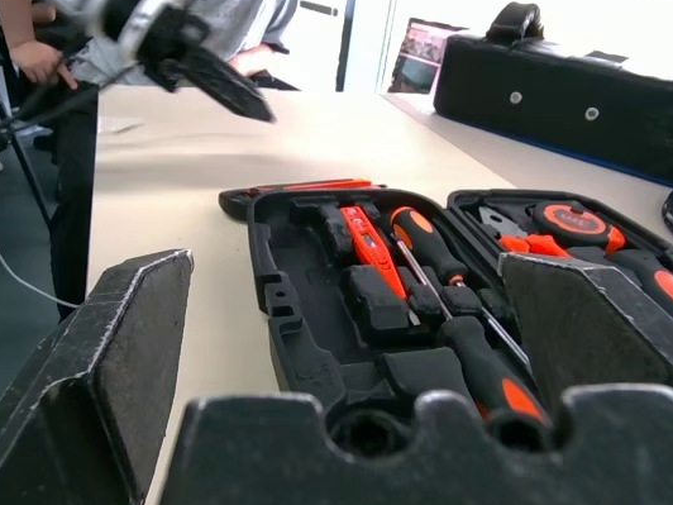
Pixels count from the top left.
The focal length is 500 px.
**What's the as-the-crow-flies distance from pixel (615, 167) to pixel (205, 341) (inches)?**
Approx. 19.4 in.

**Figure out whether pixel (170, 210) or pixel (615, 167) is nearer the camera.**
Pixel (170, 210).

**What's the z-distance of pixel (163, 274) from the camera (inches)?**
Approx. 3.3 in.

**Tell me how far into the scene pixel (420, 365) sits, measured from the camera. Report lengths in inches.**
Approx. 8.8 in.

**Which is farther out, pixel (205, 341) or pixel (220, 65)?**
Pixel (220, 65).

